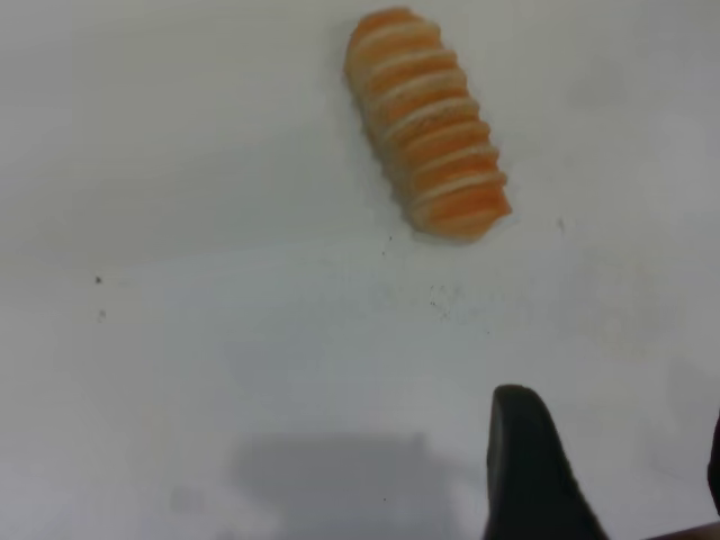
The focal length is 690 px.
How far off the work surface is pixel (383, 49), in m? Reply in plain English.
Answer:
Its height is 0.04 meters.
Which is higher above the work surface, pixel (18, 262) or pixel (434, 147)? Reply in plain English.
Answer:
Pixel (434, 147) is higher.
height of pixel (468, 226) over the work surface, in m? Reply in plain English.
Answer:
It's 0.03 meters up.
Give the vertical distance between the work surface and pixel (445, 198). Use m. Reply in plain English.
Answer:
It's 0.04 meters up.
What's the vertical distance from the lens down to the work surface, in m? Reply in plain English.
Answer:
It's 0.39 meters up.
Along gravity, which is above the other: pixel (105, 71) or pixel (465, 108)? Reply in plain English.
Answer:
It's pixel (465, 108).
